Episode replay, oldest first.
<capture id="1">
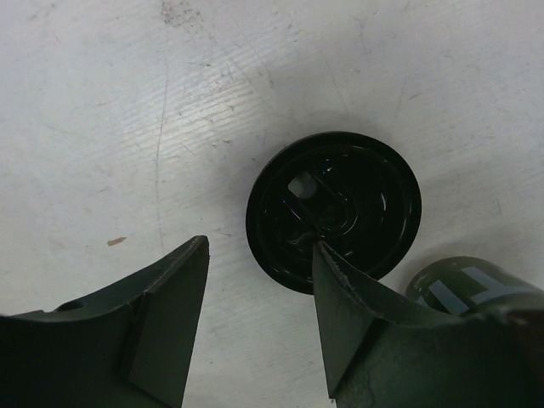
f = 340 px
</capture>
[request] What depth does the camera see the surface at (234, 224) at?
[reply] 0.196m
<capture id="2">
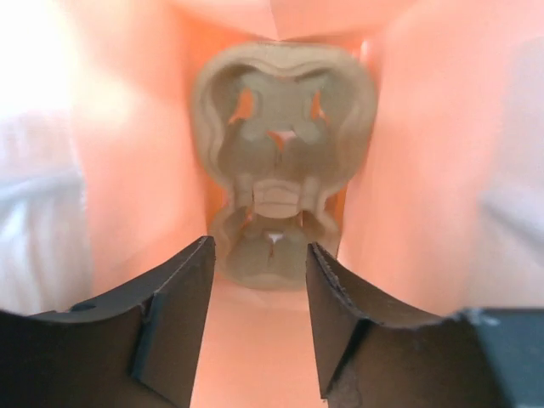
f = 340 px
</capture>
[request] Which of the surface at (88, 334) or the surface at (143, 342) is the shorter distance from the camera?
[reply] the surface at (88, 334)
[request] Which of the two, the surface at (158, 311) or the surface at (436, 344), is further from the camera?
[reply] the surface at (158, 311)
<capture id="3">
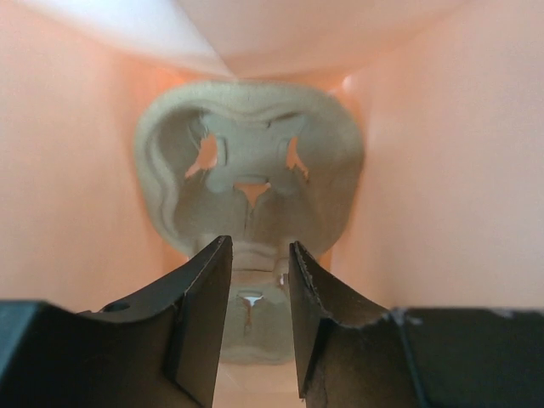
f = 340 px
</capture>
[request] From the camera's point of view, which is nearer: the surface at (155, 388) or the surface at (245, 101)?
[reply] the surface at (155, 388)
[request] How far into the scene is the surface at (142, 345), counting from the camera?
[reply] 0.051m
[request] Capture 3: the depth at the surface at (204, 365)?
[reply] 0.095m
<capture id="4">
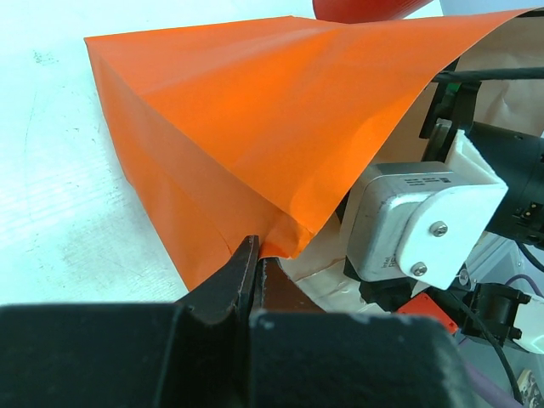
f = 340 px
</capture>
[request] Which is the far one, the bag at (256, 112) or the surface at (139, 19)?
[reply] the surface at (139, 19)
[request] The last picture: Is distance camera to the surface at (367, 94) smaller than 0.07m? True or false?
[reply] false
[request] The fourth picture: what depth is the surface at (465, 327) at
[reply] 0.467m
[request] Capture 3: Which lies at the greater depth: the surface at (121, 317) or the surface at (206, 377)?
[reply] the surface at (206, 377)
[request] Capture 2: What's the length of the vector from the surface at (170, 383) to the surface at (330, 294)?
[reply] 0.049m
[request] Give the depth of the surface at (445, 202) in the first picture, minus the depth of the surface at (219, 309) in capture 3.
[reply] 0.072m
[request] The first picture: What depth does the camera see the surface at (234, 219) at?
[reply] 0.195m
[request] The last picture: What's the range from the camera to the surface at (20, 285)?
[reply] 0.294m
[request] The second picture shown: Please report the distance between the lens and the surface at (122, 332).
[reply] 0.060m
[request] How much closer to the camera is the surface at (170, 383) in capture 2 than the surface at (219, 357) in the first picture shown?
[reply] 0.137m
